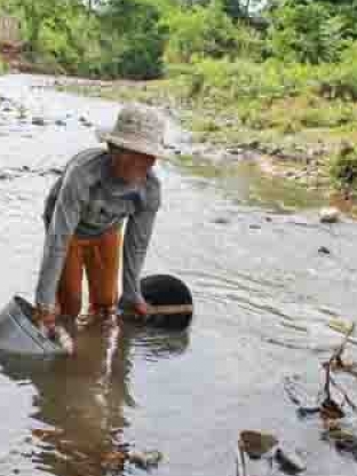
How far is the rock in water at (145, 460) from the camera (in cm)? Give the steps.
Endpoints: (127, 458), (162, 458)
True size ~ 15.1 cm
Size in pixels = 162 - 127 = 35 px
Focal length ~ 730 px
Distance = focal length * true size / size in pixels = 730 * 15.1 / 35 = 314.9 cm
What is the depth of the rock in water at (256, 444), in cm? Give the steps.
Endpoints: (238, 443), (278, 443)
True size ~ 18.7 cm
Size in pixels = 278 - 238 = 40 px
Distance = focal length * true size / size in pixels = 730 * 18.7 / 40 = 341.3 cm
